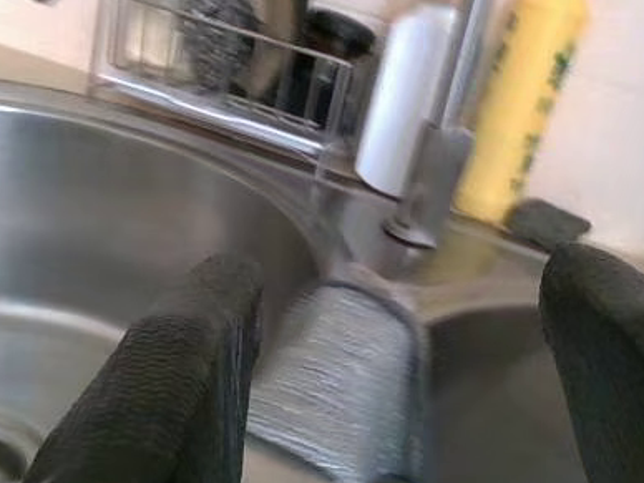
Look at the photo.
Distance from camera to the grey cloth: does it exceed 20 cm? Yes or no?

Yes.

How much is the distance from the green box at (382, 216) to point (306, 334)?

I don't see the green box anywhere in the frame.

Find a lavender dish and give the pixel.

I can't find the lavender dish in this picture.

